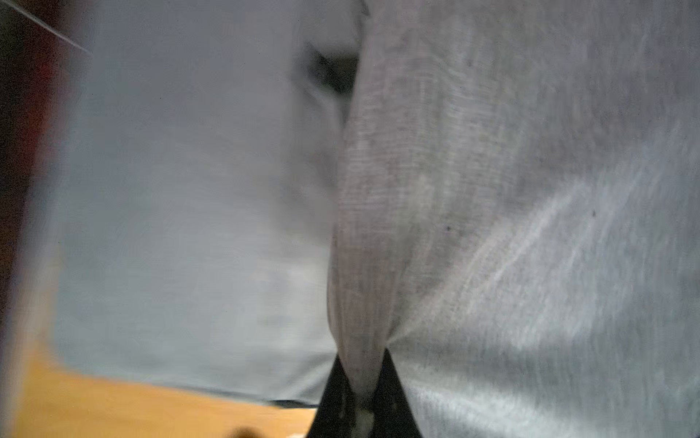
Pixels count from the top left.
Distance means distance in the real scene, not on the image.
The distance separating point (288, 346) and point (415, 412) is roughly 11.0 centimetres.
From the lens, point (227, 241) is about 19.0 centimetres away.
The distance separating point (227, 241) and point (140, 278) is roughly 7.9 centimetres.
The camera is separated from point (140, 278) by 19.6 centimetres.
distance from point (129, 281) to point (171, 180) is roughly 8.5 centimetres
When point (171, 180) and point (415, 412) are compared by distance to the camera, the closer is point (415, 412).
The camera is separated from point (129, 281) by 19.7 centimetres.
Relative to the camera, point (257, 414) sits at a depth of 22.3 centimetres.
